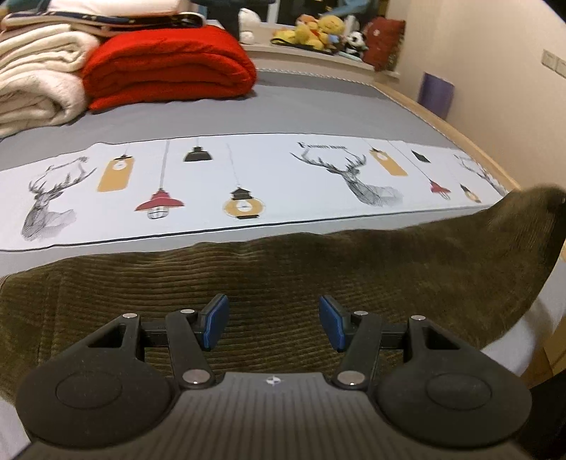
viewer distance to the grey bed near (283,109): 29.0 inches
the spot at pixel (480,126) or the spot at pixel (142,58) in front: the spot at pixel (142,58)
depth difference (the spot at pixel (438,181) farther than the spot at pixel (108,299)): 13.4 inches
foreground pick, the spot at pixel (99,194) vs the spot at pixel (190,257): the spot at pixel (190,257)
the spot at pixel (311,368) depth from viewpoint: 8.6 inches
dist the spot at pixel (438,181) to the grey bed near (283,109): 19.3 inches
